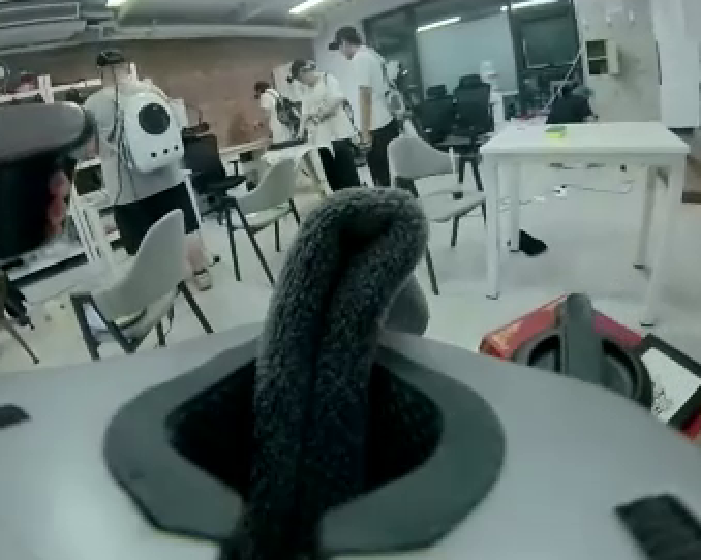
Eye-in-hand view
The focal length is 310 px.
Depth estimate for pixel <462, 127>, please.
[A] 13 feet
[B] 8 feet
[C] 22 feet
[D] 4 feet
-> [A]
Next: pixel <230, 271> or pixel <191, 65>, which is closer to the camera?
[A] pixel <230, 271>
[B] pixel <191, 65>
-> [A]
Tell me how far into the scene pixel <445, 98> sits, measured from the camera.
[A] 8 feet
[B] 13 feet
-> [B]
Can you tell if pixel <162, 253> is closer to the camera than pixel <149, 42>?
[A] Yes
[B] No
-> [A]
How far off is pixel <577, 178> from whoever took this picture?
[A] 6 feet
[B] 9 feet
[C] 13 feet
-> [B]
